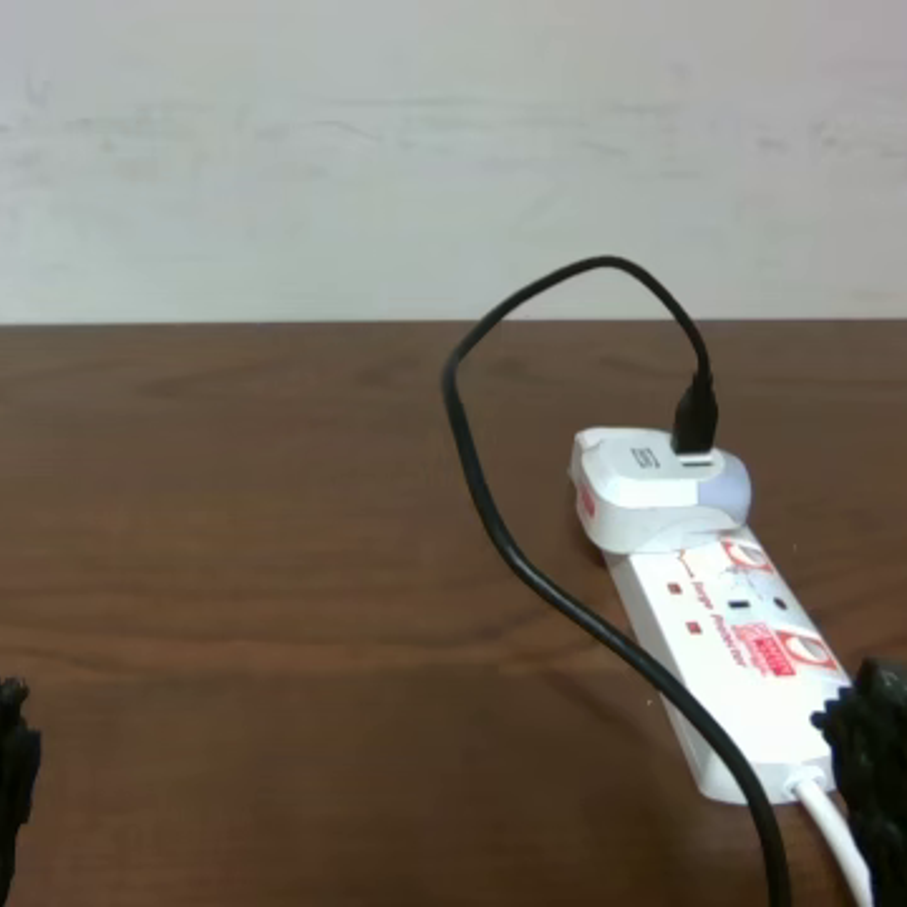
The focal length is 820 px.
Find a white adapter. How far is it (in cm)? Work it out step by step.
Position in the image: (724, 628)
Endpoints: (628, 429), (804, 780)
Apparent span = √((804 - 628)² + (780 - 429)²) = 393 px
Real span ≈ 15.7 cm
Distance from the camera = focal length · real span / apparent span = 820 · 15.7 / 393 = 32.8 cm
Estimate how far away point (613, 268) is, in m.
0.595
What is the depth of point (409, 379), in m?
0.539
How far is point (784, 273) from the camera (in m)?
0.615
